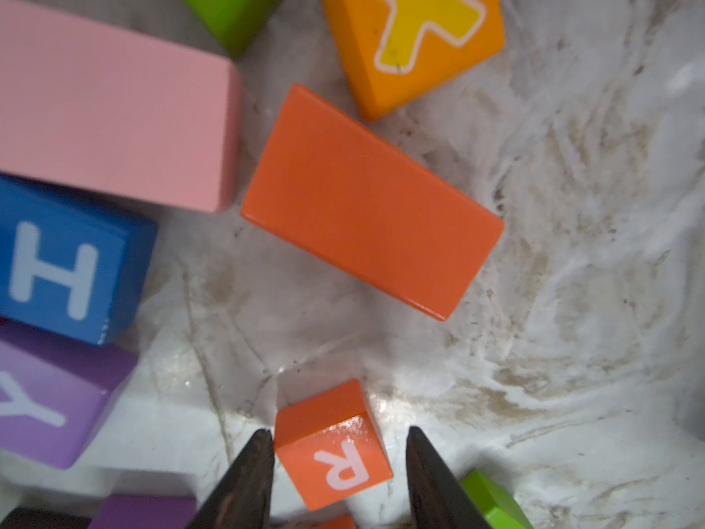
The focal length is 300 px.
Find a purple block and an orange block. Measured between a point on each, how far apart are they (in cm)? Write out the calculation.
Purple block: at (43, 388), depth ≈ 7.3 cm
Orange block: at (340, 193), depth ≈ 6.8 cm
Gap in the image plane ≈ 8.5 cm
Depth gap = 7.3 - 6.8 = 0.5 cm
Distance = sqrt(gap in the image plane^2 + depth gap^2) = sqrt(8.5^2 + 0.5^2) = 8.5 cm
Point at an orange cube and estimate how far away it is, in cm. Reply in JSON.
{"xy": [405, 42], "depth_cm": 5.7}
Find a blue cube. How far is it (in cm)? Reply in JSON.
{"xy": [58, 252], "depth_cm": 6.4}
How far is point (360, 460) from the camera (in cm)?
9.2
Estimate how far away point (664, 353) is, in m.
0.113
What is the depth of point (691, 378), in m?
0.118
